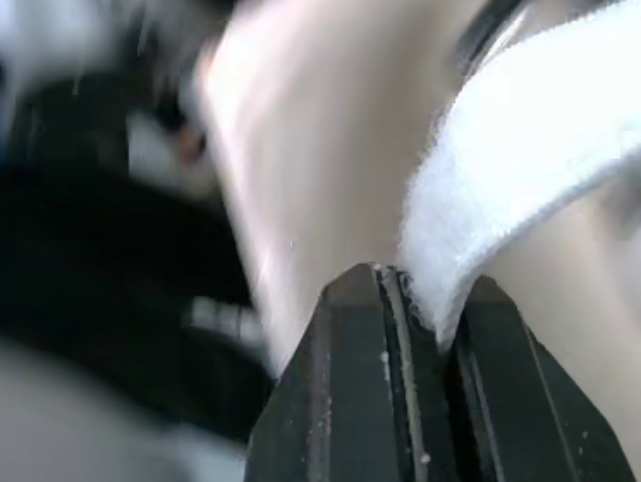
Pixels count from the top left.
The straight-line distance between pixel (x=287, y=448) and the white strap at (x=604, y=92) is 5 centimeters.
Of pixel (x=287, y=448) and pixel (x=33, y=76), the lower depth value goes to pixel (x=287, y=448).
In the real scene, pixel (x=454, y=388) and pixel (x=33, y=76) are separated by 22 centimeters, point to point.
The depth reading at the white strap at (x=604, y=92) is 6 centimeters.
